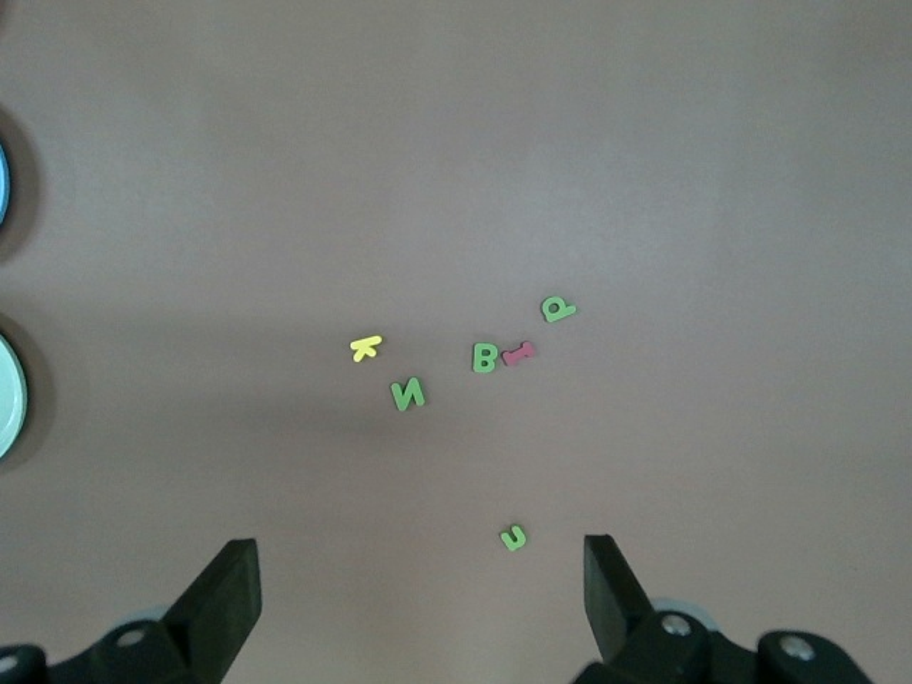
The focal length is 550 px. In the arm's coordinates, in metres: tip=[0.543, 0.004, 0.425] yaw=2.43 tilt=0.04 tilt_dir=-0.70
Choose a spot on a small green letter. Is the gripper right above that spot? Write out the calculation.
Small green letter: pixel (486, 352)
Spot straight below the gripper: (462, 353)
Error right in the picture ≈ 0.026 m
Error up in the picture ≈ 0.000 m
Picture right, in the arm's axes = (cos(yaw), sin(yaw)) = (cos(2.43), sin(2.43)) = (-0.757, 0.653)
Picture up, in the arm's axes = (-sin(yaw), cos(yaw)) = (-0.653, -0.757)
Move = error right * picture right + error up * picture up = 0.026 * (-0.757, 0.653) + 0.000 * (-0.653, -0.757) = (-0.020, 0.017) m
New position = tip + move = (0.543, 0.004) + (-0.020, 0.017) = (0.523, 0.021) m
Distance to move = sqrt((-0.020)^2 + 0.017^2) = 0.026 m
Lined up (within 0.02 m)? 0.026 >= 0.02, so no
